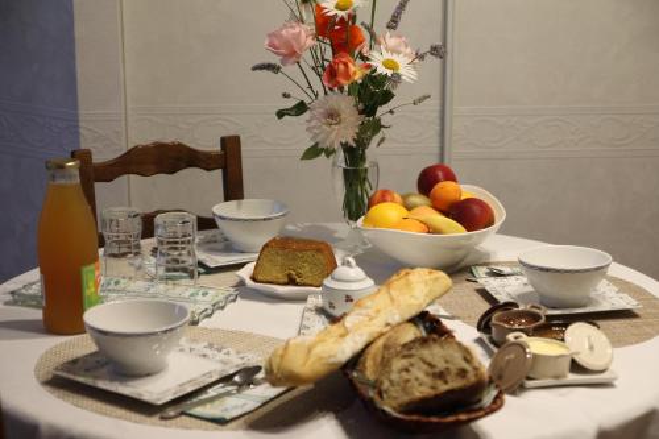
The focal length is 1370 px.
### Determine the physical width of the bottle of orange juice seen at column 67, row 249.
0.09 m.

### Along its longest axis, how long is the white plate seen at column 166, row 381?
0.27 m.

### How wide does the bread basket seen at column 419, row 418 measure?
0.19 m.

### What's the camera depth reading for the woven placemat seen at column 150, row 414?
1.75 m.

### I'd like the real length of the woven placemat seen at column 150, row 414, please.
0.42 m.

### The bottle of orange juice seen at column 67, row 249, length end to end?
0.26 m.

